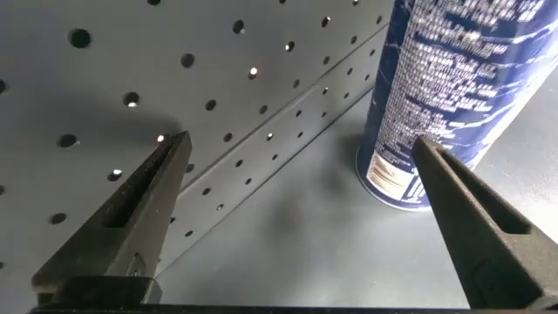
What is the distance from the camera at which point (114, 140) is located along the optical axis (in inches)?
4.10

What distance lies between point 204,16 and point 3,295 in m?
0.133

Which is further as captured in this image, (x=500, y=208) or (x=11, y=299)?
(x=11, y=299)

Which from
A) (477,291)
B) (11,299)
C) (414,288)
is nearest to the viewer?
(477,291)

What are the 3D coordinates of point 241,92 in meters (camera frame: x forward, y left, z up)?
(0.135, 0.018, 0.032)

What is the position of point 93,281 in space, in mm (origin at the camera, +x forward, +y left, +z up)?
(63, 42, -28)

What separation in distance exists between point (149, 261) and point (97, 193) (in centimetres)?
4.5

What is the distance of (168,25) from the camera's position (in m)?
0.093

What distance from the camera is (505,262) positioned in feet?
0.240

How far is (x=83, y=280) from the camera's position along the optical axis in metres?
0.063

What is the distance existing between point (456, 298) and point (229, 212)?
145 mm

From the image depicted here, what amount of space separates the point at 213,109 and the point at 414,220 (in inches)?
5.69

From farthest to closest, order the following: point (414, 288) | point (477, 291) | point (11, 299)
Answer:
point (414, 288) → point (11, 299) → point (477, 291)

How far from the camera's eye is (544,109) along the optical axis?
22.3 centimetres

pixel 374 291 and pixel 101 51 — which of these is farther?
pixel 374 291

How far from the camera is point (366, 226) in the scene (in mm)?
184

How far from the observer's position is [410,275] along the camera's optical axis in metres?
0.168

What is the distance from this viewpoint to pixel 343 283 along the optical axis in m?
0.168

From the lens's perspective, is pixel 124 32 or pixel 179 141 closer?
pixel 124 32

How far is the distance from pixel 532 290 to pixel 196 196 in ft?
0.461

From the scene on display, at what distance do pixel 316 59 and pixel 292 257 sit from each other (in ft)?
0.393

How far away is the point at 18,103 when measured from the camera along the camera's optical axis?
7.7cm

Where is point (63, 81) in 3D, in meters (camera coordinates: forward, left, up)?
(0.082, 0.063, 0.023)
